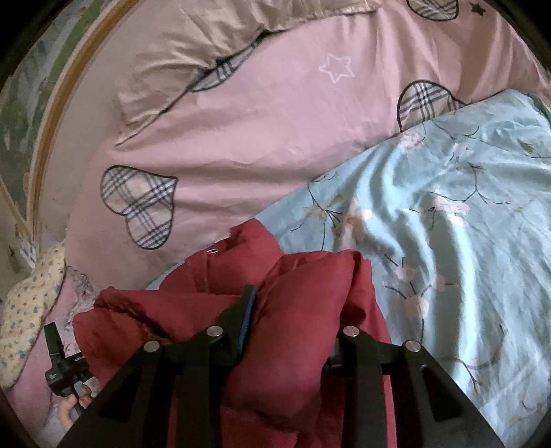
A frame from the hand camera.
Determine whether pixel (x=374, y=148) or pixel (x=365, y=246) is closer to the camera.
Pixel (x=365, y=246).

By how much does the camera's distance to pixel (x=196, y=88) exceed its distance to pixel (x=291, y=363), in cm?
21.5 cm.

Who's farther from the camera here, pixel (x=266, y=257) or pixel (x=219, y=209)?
Pixel (x=219, y=209).

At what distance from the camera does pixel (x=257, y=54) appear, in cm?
25.4 cm.

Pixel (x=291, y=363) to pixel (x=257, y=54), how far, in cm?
39.1 cm.

